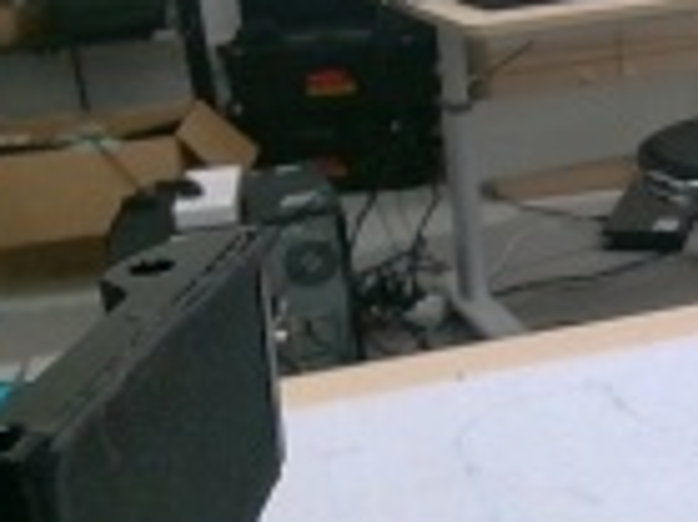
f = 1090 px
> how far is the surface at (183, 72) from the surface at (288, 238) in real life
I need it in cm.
157.1 centimeters.
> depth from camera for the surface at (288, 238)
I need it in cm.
174.2 centimeters.
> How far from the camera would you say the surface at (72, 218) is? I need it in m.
2.534 meters.
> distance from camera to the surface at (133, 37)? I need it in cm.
299.0 centimeters.
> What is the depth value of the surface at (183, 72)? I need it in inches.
125.6 inches.
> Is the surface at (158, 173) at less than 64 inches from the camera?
No.
